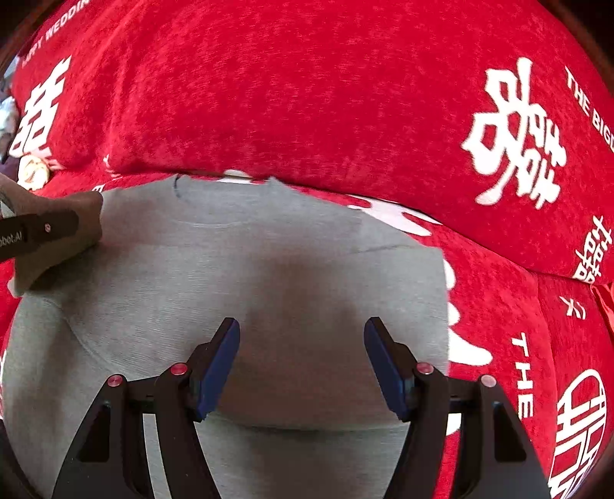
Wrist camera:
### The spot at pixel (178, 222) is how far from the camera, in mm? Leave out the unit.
217

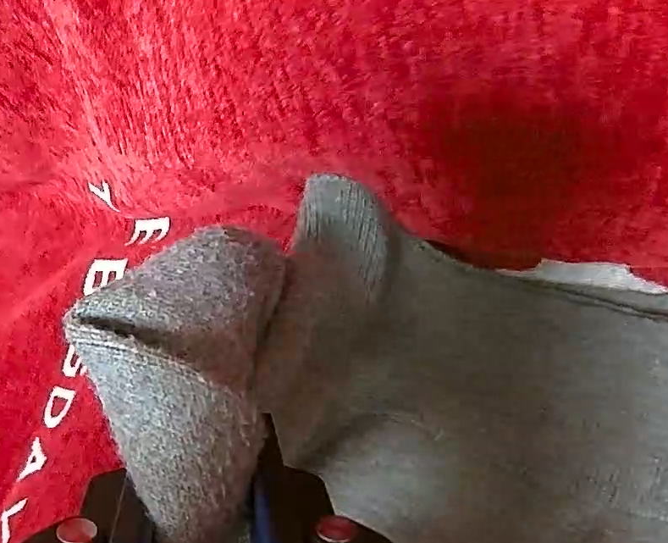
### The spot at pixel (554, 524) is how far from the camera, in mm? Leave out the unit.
154

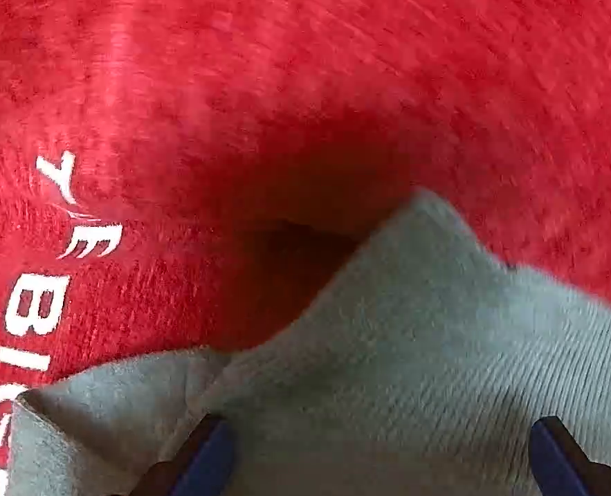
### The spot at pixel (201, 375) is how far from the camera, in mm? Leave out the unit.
130

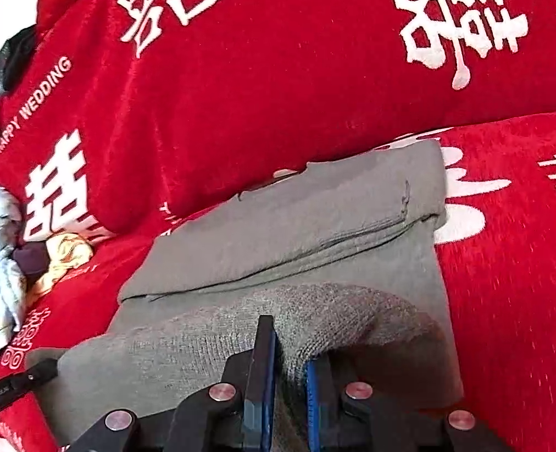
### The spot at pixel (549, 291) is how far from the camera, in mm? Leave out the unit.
171

